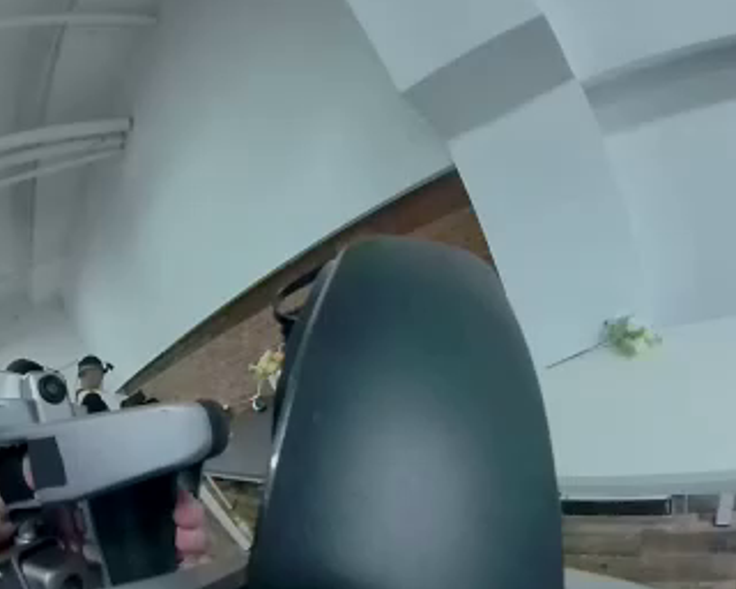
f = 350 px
Give me the direct distance from the point at (330,127) to the point at (116,212). Measure in cm. Roughly is fine. Leave out the unit. -> 195
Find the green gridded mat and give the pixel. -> No green gridded mat in view.
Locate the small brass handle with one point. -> Not found.
Camera distance of the point at (560,132) in cm? Roughly is fine. Leave out the unit. -> 82
Compare the depth of the white table at (672,415) and the point at (109,553); which is closer to the camera? -> point at (109,553)
